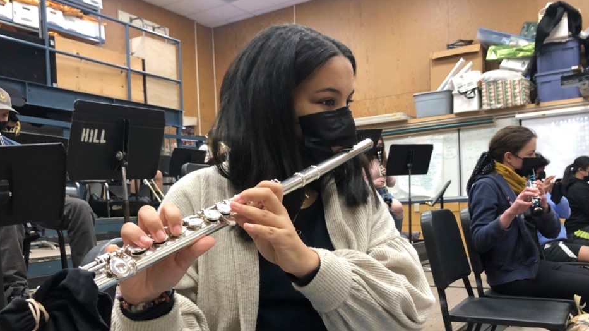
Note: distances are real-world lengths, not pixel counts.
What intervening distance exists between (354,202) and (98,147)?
6.43ft

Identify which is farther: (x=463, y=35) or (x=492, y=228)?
(x=463, y=35)

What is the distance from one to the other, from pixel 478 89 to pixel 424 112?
2.30 feet

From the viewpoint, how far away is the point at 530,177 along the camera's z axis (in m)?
2.50

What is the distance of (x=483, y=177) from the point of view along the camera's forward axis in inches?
91.9

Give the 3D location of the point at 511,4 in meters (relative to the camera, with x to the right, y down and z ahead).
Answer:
(2.75, -2.05, 5.77)

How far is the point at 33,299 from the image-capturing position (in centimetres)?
57

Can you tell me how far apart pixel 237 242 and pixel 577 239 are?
3.43 metres

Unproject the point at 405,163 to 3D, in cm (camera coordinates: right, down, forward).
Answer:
(101, -2, 408)

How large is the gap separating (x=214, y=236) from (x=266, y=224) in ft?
0.76

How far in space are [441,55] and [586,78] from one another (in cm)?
167

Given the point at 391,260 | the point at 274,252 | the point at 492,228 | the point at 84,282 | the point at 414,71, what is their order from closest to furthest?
the point at 84,282 < the point at 274,252 < the point at 391,260 < the point at 492,228 < the point at 414,71

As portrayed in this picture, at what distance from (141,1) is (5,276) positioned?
5.73 meters

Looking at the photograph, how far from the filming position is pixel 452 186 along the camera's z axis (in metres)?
5.61

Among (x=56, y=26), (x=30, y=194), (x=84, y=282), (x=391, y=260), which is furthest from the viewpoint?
(x=56, y=26)

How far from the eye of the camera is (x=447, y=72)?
19.1ft

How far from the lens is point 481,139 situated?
5391 millimetres

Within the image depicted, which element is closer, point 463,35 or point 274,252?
point 274,252

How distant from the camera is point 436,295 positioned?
125 inches

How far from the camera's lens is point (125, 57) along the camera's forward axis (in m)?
5.51

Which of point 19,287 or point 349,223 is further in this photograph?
point 19,287

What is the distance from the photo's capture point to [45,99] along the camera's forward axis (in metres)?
4.46

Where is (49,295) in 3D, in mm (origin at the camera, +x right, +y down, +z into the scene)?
(-327, 173, 590)
